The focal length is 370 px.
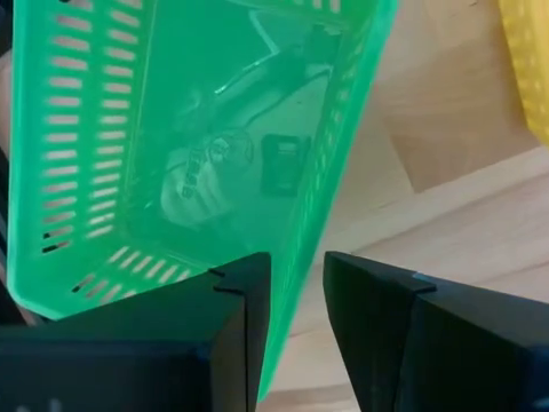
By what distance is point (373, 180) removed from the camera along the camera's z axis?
15.4 cm

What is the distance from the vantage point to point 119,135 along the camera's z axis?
0.522 feet

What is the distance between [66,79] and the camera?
0.417 ft

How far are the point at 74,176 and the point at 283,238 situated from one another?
0.09 m

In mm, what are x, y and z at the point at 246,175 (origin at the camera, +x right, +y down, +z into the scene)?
(-12, -13, 161)

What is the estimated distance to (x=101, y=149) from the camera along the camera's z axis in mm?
152

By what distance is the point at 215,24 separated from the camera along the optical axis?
0.487ft

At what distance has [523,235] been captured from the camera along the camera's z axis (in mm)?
147

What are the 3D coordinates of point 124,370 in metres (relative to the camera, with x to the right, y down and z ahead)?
(-0.014, 0.015, 0.033)

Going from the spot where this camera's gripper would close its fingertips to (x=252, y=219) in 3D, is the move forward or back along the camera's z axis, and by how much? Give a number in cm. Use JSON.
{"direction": "forward", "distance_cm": 5.5}

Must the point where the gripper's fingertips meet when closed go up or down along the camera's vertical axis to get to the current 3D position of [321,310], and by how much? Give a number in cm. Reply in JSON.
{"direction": "down", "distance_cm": 2.8}

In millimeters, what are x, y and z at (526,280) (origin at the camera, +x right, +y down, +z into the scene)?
(101, 30, 150)

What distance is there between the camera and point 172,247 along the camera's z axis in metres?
0.18

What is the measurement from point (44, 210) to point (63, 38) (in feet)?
0.20

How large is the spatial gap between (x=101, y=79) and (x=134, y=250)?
0.259 ft

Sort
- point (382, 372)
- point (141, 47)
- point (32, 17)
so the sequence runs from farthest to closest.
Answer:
point (141, 47), point (32, 17), point (382, 372)

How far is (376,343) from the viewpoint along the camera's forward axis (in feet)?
0.24

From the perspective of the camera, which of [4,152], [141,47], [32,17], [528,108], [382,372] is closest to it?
[382,372]

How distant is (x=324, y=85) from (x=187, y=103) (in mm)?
59

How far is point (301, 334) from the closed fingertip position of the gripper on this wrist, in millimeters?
78

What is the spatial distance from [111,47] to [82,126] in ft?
0.11

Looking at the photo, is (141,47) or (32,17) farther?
(141,47)

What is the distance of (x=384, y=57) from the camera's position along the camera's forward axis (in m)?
0.14

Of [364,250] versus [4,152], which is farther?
[4,152]

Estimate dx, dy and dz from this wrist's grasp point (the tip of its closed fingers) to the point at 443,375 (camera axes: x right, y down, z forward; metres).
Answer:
(0.017, 0.003, -0.058)

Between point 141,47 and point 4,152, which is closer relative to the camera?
point 141,47
